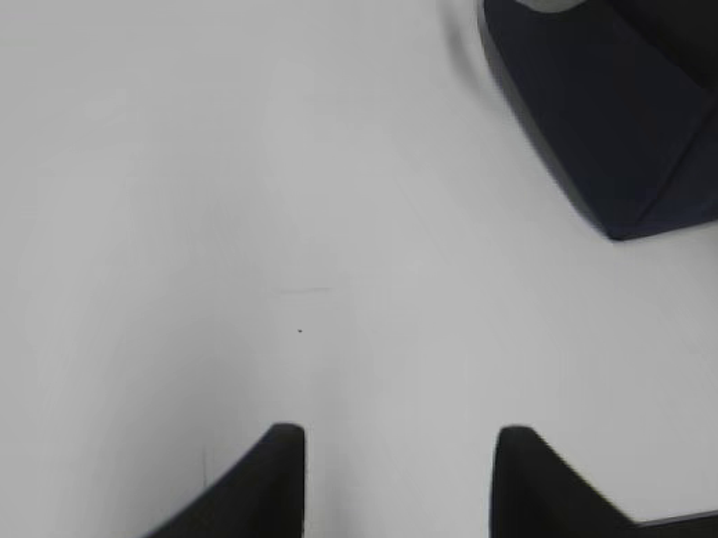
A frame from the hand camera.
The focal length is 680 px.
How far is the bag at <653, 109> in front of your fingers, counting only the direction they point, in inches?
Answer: 10.6
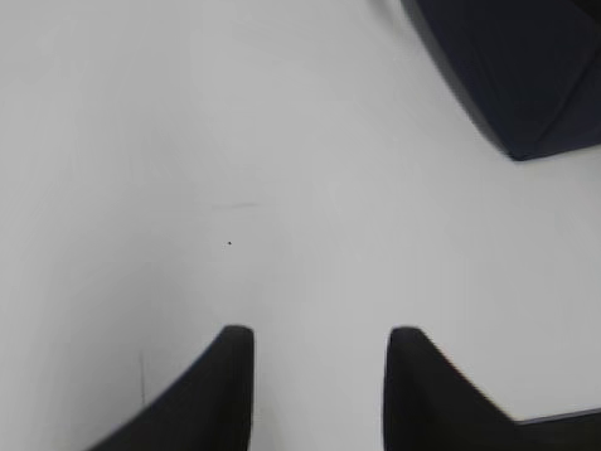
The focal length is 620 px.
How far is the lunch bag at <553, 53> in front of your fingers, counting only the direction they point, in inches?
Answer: 10.6
